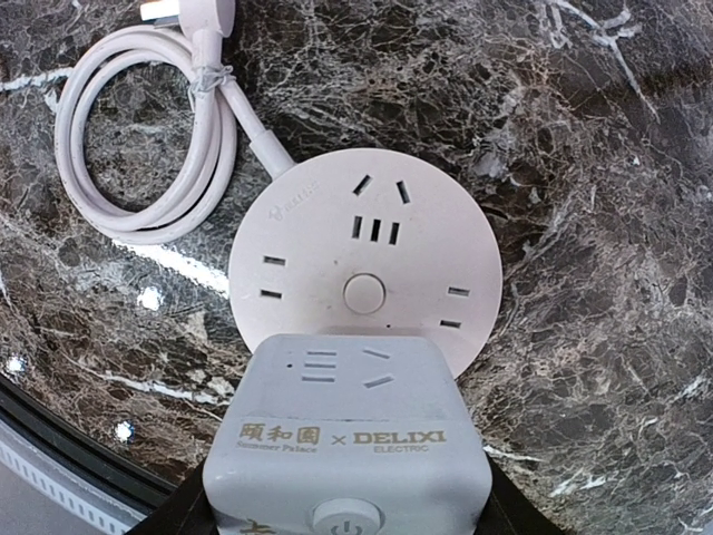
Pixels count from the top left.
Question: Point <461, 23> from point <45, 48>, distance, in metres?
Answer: 0.214

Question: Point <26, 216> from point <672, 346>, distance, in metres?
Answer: 0.381

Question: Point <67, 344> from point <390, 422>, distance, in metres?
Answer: 0.210

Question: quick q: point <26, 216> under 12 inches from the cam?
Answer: yes

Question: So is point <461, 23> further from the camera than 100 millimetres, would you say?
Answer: yes

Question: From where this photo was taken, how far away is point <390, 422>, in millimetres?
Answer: 73

